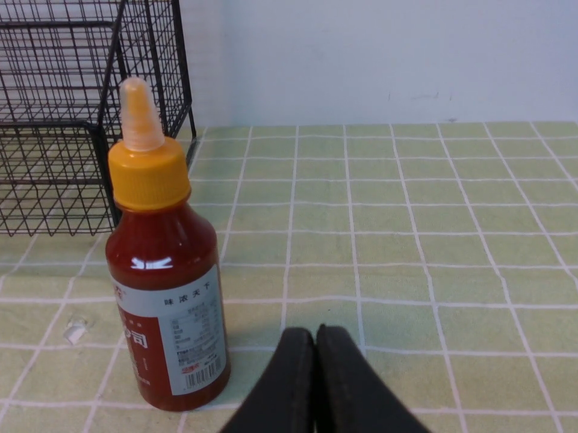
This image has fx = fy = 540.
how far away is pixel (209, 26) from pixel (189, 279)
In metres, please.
0.367 metres
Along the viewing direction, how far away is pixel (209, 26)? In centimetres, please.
54.5 centimetres
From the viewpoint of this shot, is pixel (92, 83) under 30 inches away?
yes
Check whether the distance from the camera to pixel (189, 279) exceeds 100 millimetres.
yes
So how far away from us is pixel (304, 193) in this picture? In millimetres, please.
480 millimetres
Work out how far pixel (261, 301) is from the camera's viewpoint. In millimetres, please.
365 millimetres
